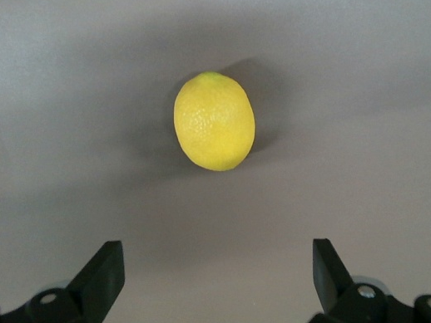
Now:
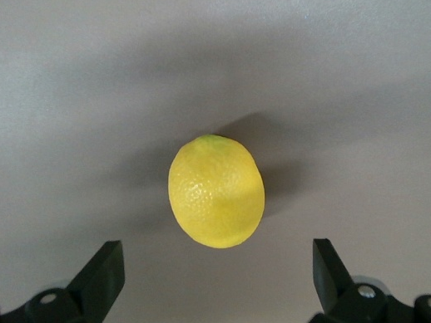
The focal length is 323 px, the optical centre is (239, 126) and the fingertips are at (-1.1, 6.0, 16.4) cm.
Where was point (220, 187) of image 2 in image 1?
[219, 112]
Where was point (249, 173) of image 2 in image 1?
[242, 103]
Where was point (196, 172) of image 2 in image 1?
[200, 99]
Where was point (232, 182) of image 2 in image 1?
[229, 109]
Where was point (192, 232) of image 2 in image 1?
[193, 154]
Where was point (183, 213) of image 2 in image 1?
[187, 136]
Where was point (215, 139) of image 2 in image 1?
[215, 74]
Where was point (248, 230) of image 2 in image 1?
[241, 153]
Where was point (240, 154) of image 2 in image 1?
[236, 88]
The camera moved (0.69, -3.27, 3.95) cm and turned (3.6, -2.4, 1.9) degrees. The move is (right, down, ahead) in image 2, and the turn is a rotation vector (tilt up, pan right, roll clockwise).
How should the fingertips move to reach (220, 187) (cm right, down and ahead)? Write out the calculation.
Match in image 1: (219, 112)
Lens distortion: small
Corrected for the turn = (219, 112) rotated by (-3.6, 2.4, -1.9) degrees = (232, 133)
Disparity in y = 133 - 187 = -54 px
Pixels from centre = 133 - 126 = 7 px
Depth = (focal length * move down - pixels from centre * move ahead) / disparity = (323 * (-3.27) - 7 * 3.95) / (-54) = (-1056.21 - 27.65) / (-54) = -1083.86 / (-54) = 20.1 cm
Right of the camera = (x - centre x) * depth / focal length = (220 - 239) * 20.1 / 323 = -1.2 cm
Down from the camera = (y - centre y) * depth / focal length = (187 - 126) * 20.1 / 323 = 3.8 cm
From the fingertips = (right, down, depth) - fingertips = (-1.2, 3.8, 20.1) - (-1.1, 6.0, 16.4) = (-0.1, -2.2, 3.7) cm
Would closing now pinch that exact spot? no
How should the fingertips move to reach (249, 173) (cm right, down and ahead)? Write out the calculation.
Match in image 1: (242, 103)
Lens distortion: small
Corrected for the turn = (242, 103) rotated by (-3.6, 2.4, -1.9) degrees = (255, 123)
Disparity in y = 123 - 173 = -50 px
Pixels from centre = 123 - 126 = -3 px
Depth = (focal length * move down - pixels from centre * move ahead) / disparity = (323 * (-3.27) - (-3) * 3.95) / (-50) = (-1056.21 - (-11.85)) / (-50) = -1044.36 / (-50) = 20.9 cm
Right of the camera = (x - centre x) * depth / focal length = (249 - 239) * 20.9 / 323 = 0.6 cm
Down from the camera = (y - centre y) * depth / focal length = (173 - 126) * 20.9 / 323 = 3.0 cm
From the fingertips = (right, down, depth) - fingertips = (0.6, 3.0, 20.9) - (-1.1, 6.0, 16.4) = (1.7, -3.0, 4.5) cm
Would closing now pinch that exact spot? no
